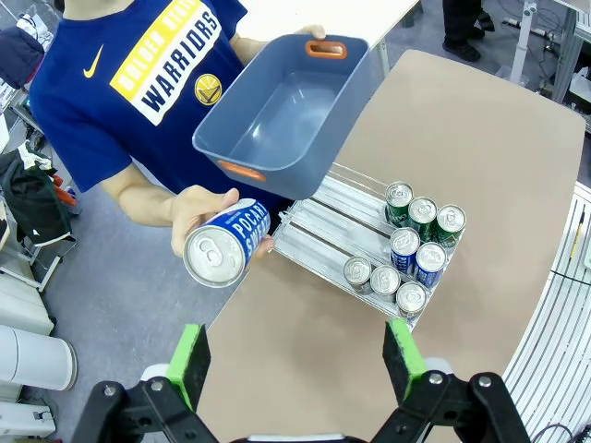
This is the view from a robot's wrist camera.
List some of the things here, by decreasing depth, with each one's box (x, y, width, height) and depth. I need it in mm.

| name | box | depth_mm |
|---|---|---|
| black shoe | [477, 11, 18, 20] | 1958 |
| black shoe | [467, 27, 18, 13] | 1935 |
| black shoe | [442, 42, 39, 21] | 1843 |
| white cylindrical container | [0, 326, 78, 64] | 1558 |
| metal rack tray | [274, 163, 126, 154] | 743 |
| green can | [385, 181, 28, 46] | 581 |
| silver can | [344, 257, 27, 38] | 568 |
| green can | [408, 197, 29, 46] | 555 |
| silver can | [370, 265, 31, 37] | 544 |
| blue can | [391, 228, 29, 48] | 543 |
| green can | [436, 205, 30, 44] | 532 |
| silver can | [396, 282, 31, 36] | 520 |
| blue can | [416, 242, 31, 47] | 519 |

